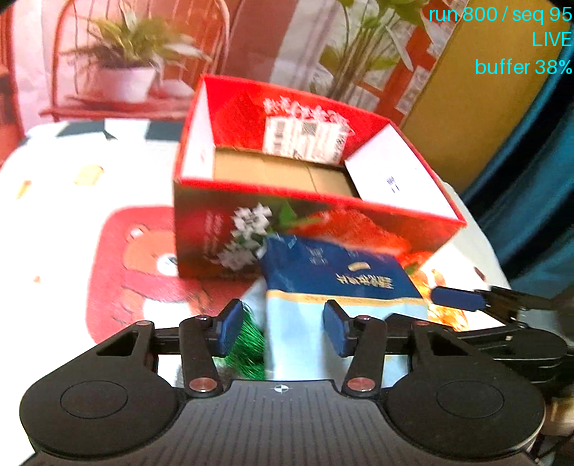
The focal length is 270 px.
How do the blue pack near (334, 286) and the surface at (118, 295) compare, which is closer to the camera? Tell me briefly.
Pretty sure it's the blue pack near (334, 286).
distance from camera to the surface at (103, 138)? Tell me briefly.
Around 14 inches.
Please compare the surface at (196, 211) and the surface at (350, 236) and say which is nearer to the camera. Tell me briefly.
The surface at (196, 211) is nearer.
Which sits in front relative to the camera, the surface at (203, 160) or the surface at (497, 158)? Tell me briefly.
The surface at (203, 160) is closer.
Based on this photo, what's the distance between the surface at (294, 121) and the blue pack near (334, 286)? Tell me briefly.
My estimate is 11 inches.
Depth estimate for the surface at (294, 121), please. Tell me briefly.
It's about 15 inches away.
